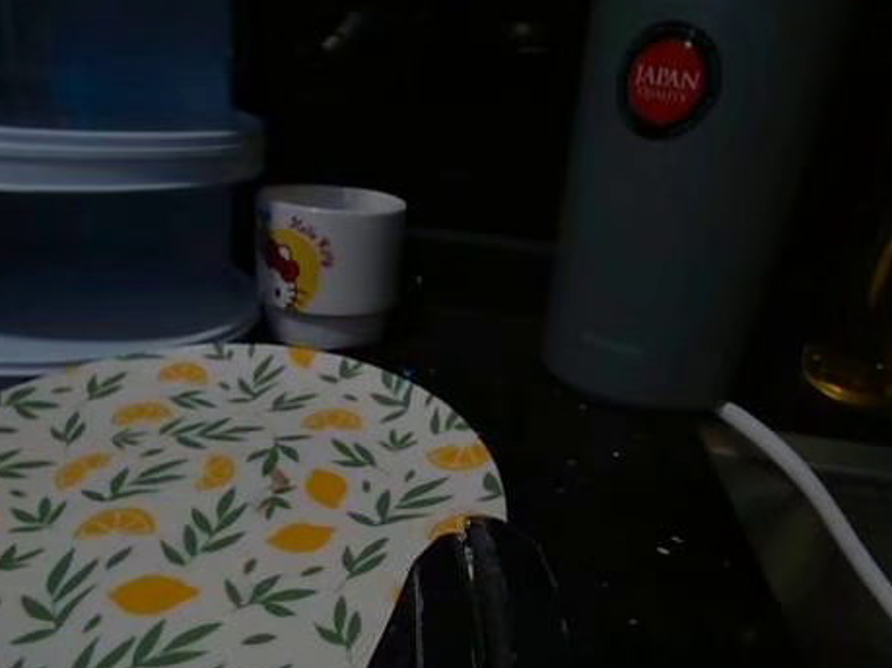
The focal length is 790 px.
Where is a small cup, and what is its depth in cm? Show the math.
Pixel: (327, 241)
Opposite edges: (257, 267), (397, 267)
Apparent span = 397 − 257 = 140 px
Physical span ≈ 7.7 cm
Distance from the camera = focal length × physical span ÷ apparent span = 790 × 7.7 ÷ 140 = 43.5 cm
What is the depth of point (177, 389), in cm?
31.1
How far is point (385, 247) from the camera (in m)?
0.431
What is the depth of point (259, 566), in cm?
22.9
